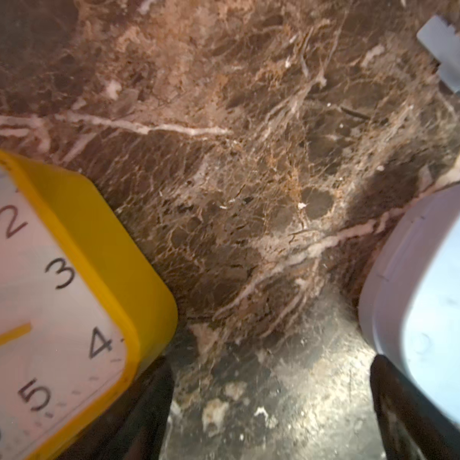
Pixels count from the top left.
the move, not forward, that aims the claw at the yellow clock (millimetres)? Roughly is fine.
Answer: left: 85 mm, up: 19 mm
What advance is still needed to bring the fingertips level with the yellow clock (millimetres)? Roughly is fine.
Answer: 11 mm
